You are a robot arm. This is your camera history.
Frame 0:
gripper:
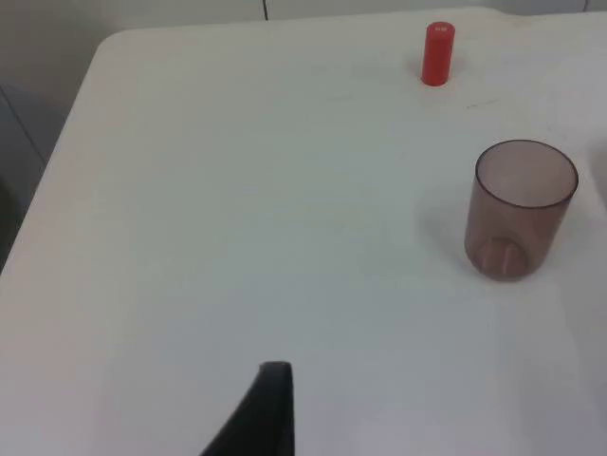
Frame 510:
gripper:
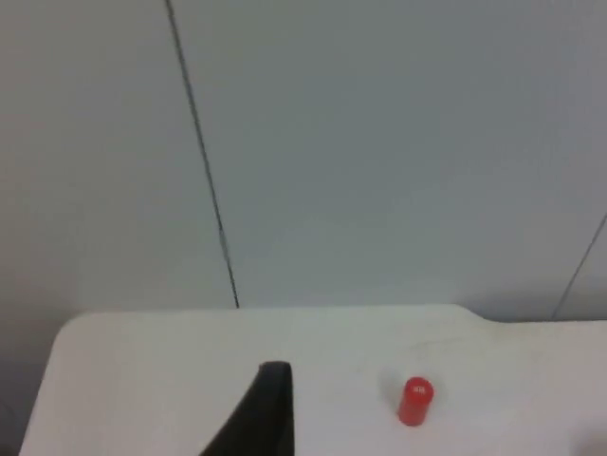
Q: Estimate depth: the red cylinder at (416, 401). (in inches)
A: 22.7
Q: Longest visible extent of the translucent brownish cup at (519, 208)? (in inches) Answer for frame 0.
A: 4.3
